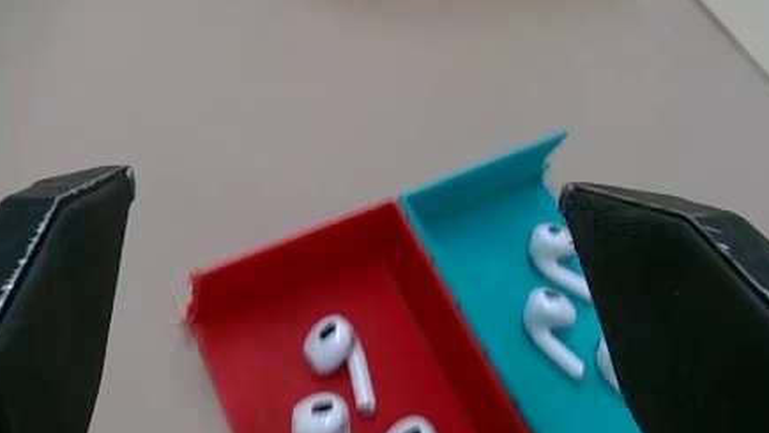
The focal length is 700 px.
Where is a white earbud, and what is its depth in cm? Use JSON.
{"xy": [548, 311], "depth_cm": 22.8}
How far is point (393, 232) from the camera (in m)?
0.227
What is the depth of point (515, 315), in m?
0.235
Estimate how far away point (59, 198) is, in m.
0.076
